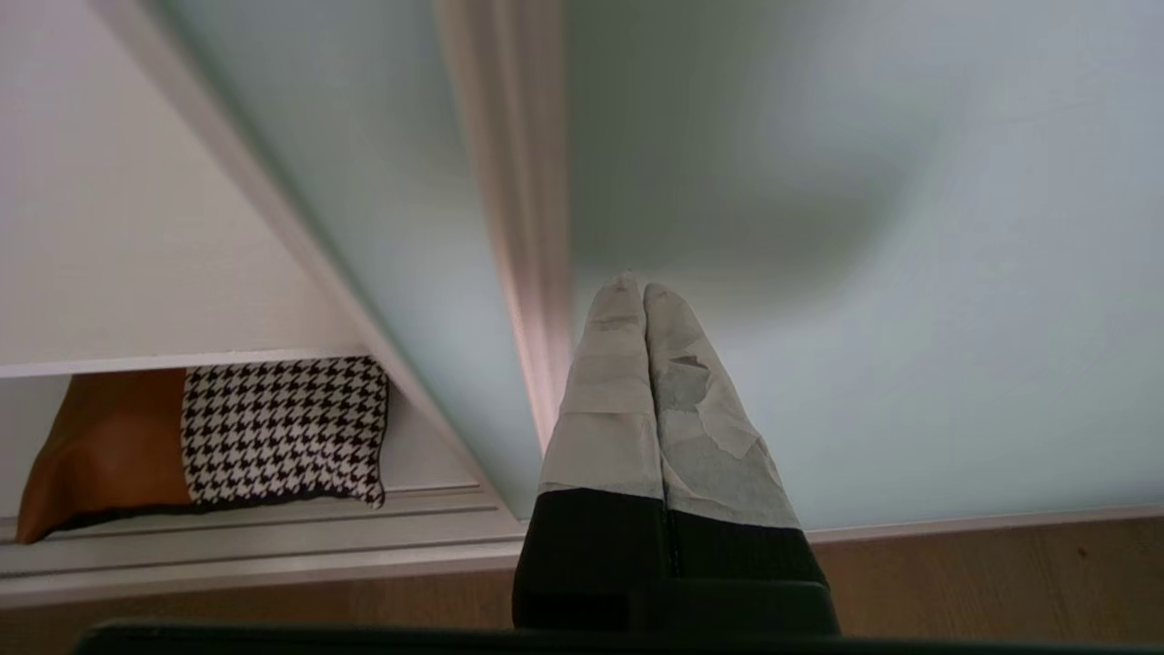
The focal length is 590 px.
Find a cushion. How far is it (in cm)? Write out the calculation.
Location: (226, 437)
Endpoints: (34, 461), (386, 424)
Apparent size = sqrt((386 - 34)^2 + (461 - 424)^2) = 354 px
Real size ≈ 39.9 cm
Distance = focal length * real size / apparent size = 590 * 39.9 / 354 = 66.5 cm
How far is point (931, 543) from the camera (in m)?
0.877
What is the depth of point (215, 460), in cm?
68.5
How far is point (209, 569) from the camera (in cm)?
73.9
